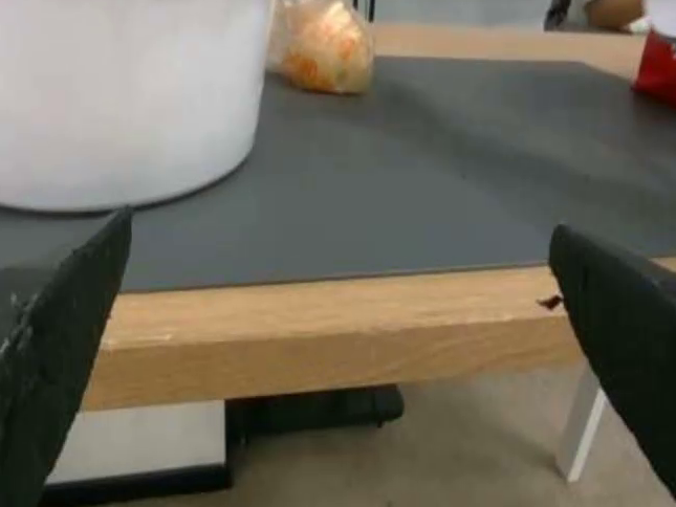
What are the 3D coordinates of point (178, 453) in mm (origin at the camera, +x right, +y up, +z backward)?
(-355, -332, -1112)

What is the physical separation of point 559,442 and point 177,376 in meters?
1.383

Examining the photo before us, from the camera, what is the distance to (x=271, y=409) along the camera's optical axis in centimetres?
129.7

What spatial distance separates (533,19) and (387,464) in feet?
9.120

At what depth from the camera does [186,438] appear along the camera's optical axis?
110.3 centimetres

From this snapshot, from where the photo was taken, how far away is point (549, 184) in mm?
365

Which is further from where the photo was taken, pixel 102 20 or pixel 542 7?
pixel 542 7

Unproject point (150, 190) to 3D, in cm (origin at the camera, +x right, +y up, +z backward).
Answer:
(-10.6, 2.7, -28.0)

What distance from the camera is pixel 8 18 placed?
0.215 m

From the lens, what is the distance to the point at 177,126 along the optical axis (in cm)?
27.1

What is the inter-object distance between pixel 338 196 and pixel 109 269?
0.220m

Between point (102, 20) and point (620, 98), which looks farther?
point (620, 98)

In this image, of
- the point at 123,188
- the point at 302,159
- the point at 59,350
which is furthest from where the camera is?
the point at 302,159

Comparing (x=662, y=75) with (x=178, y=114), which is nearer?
(x=178, y=114)

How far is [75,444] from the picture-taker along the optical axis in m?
1.045

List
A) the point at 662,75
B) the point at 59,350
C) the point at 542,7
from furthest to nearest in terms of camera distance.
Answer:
the point at 542,7
the point at 662,75
the point at 59,350

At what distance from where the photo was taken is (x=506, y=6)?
3.262 m

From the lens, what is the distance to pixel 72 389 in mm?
93

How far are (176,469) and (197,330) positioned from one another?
3.324 feet

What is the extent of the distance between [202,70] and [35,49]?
0.080 metres

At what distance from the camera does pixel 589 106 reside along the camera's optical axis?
0.534 meters

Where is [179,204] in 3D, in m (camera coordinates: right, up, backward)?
(-0.094, 0.021, -0.293)

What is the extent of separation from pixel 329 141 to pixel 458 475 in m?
1.048
